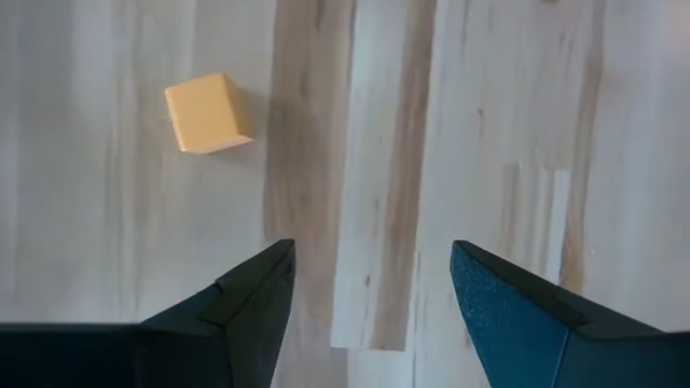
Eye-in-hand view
farther of the spot at (359, 104) and the spot at (220, 108) - the spot at (359, 104)
distance camera to the spot at (115, 87) - 0.186 metres
measured depth of the spot at (135, 269) - 0.191 metres
depth of the spot at (439, 130) - 0.193 metres
the spot at (156, 303) depth value - 0.192 metres
range the spot at (69, 236) to the spot at (115, 87) - 0.085 metres
